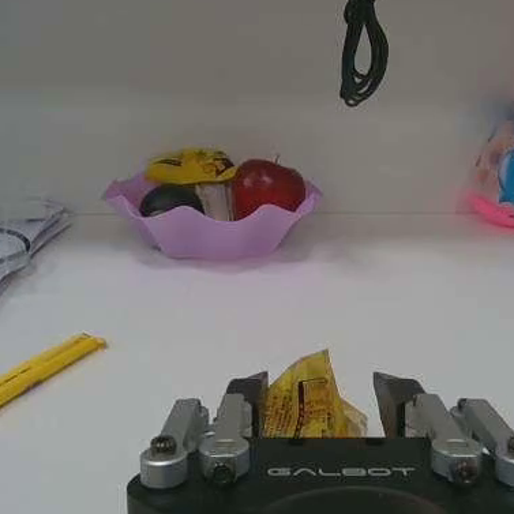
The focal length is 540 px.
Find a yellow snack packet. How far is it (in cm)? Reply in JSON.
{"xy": [188, 165], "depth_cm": 54.5}
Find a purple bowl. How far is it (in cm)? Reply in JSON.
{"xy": [183, 231], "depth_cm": 46.5}
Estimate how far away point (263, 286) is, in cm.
45.7
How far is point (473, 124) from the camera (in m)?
0.682
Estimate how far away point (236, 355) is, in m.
0.349
